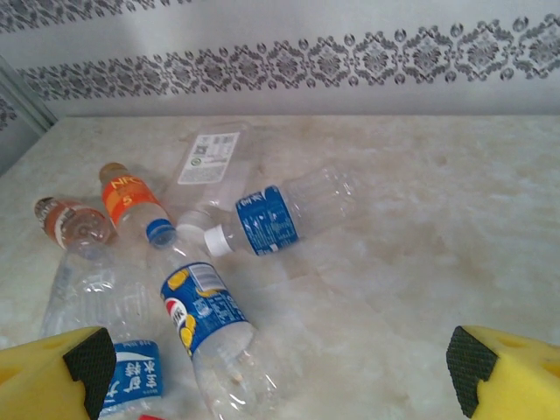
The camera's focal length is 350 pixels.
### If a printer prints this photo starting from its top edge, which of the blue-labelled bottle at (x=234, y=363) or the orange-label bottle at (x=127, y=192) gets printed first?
the orange-label bottle

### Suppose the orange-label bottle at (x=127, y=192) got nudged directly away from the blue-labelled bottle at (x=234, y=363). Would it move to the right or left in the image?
left

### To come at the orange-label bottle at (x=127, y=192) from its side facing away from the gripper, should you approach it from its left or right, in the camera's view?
left

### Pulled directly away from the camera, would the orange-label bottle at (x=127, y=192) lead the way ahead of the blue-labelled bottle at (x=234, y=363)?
yes

